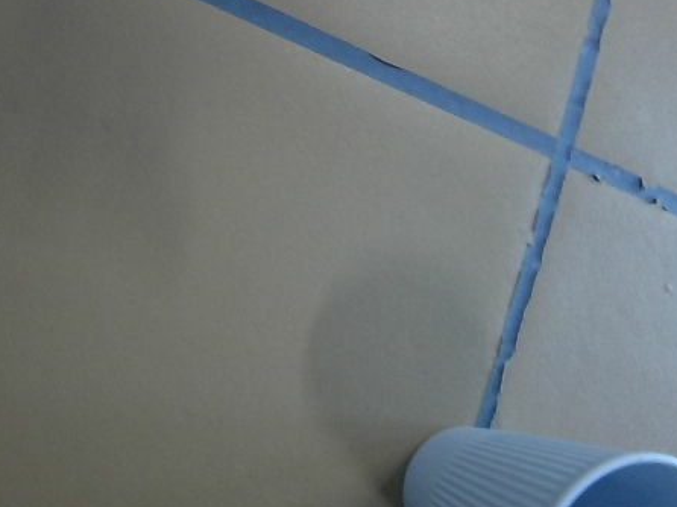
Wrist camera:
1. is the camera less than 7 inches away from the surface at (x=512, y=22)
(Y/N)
N.
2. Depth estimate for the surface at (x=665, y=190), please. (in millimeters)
About 363 millimeters.
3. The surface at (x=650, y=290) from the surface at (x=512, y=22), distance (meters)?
About 0.147 meters.
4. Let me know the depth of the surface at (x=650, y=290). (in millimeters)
About 360 millimeters.
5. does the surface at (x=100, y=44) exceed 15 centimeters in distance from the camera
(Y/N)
Y.
